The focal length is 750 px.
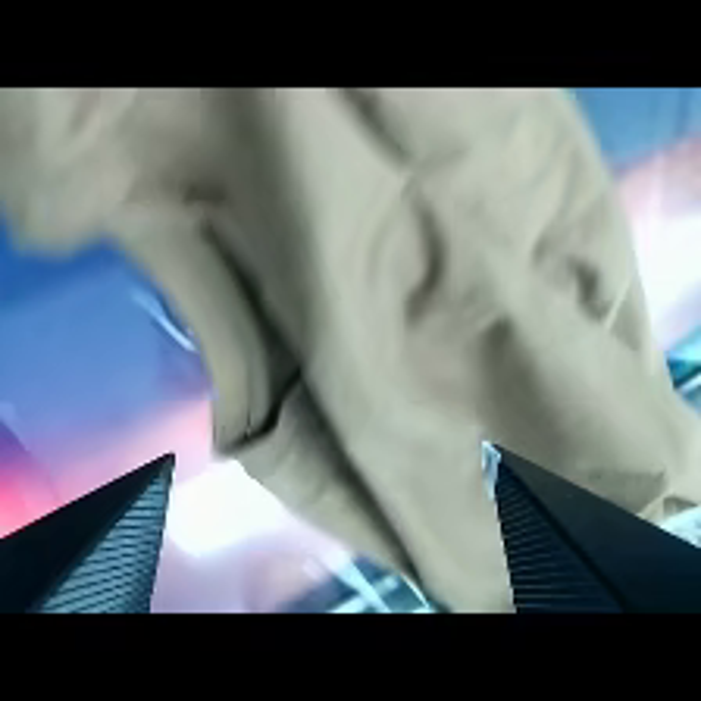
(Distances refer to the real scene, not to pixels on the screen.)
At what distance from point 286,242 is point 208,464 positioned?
0.108m

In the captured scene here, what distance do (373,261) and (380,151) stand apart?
0.049m

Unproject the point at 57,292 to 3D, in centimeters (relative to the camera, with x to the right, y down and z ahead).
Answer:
(-9.9, -2.6, 27.7)

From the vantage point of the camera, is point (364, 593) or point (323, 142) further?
point (364, 593)

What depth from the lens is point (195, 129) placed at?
0.280 meters

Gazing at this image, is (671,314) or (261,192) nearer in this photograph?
(261,192)

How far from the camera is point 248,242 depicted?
30.9 cm

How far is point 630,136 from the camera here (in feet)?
1.316

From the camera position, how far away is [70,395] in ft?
0.967

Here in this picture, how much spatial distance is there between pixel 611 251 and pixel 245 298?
221mm

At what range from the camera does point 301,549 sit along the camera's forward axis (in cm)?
39.8

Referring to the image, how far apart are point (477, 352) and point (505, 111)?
122 millimetres

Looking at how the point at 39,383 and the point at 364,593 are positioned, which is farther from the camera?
the point at 364,593

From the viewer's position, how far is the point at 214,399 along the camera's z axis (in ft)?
1.078

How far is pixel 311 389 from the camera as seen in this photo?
0.354 meters

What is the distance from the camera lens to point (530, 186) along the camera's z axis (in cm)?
37.5

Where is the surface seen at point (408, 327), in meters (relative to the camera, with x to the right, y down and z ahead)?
(0.041, -0.018, 0.373)

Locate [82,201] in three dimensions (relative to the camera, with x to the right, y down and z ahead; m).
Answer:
(-0.087, -0.058, 0.270)

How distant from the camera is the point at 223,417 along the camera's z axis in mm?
336

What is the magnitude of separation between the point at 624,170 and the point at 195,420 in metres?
0.268

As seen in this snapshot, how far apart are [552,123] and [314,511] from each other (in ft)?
0.749
